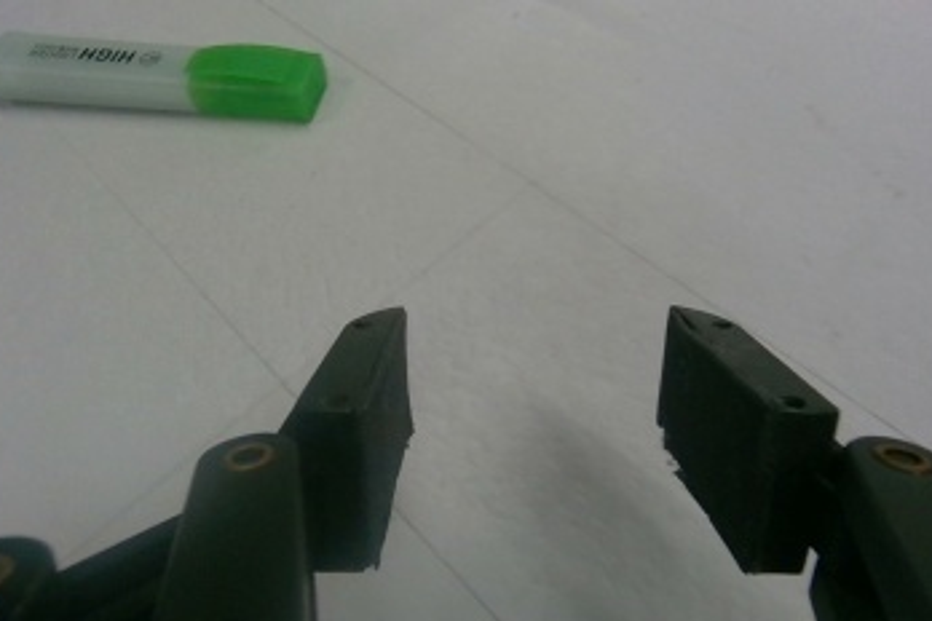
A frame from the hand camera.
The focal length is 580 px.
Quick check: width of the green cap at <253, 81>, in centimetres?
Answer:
Approximately 2.4 centimetres.
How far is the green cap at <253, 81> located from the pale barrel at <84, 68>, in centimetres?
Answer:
approx 6.0 centimetres
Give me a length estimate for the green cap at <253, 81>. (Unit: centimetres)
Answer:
I'd say 4.3 centimetres.
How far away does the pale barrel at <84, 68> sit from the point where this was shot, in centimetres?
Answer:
The depth is 19.2 centimetres.
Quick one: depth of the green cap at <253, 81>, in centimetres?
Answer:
About 18.6 centimetres.
